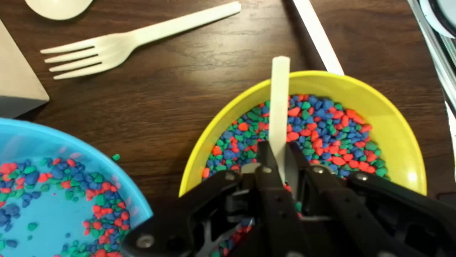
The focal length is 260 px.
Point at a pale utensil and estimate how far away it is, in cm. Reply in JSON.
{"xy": [280, 96], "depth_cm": 16.4}
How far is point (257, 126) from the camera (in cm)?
19.8
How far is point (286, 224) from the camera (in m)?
0.082
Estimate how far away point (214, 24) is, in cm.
21.5
